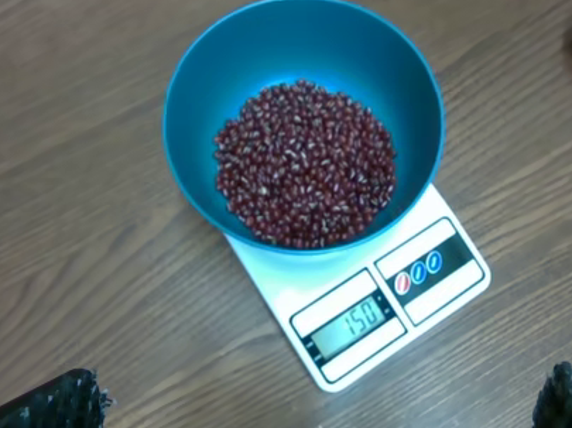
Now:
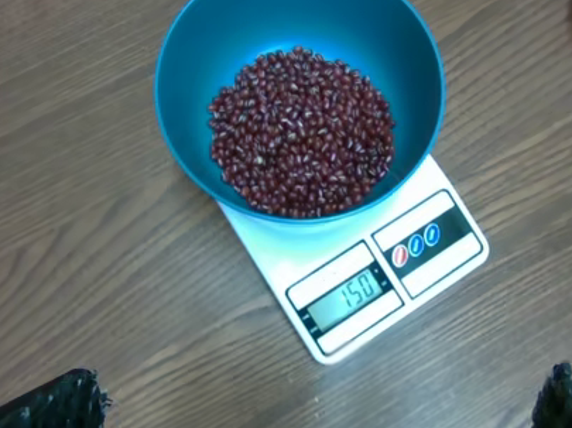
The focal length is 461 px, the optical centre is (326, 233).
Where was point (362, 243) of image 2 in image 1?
[365, 271]
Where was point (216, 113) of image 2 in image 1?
[222, 145]
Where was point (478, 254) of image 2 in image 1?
[480, 281]
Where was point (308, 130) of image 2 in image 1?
[311, 161]
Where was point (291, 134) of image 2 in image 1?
[295, 166]
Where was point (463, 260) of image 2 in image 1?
[466, 287]
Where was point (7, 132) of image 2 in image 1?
[18, 162]
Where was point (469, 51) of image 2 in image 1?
[468, 81]
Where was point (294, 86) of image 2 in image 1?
[297, 118]
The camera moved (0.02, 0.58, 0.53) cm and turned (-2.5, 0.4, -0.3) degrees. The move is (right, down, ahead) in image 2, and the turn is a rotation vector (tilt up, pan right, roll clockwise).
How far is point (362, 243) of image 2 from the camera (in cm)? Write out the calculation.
Same point in image 1: (365, 271)
Lens distortion: small
With the camera's turn undone = (365, 271) rotated by (2.5, -0.4, 0.3) degrees = (362, 251)
Shift in y = 251 - 243 = 8 px, too small to triangulate
Depth by eye ≈ 32.8 cm
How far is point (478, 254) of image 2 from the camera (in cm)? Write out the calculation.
Same point in image 1: (480, 281)
Lens distortion: small
With the camera's turn undone = (480, 281) rotated by (2.5, -0.4, 0.3) degrees = (476, 261)
Shift in y = 261 - 254 = 7 px, too small to triangulate
Depth by eye ≈ 33.8 cm
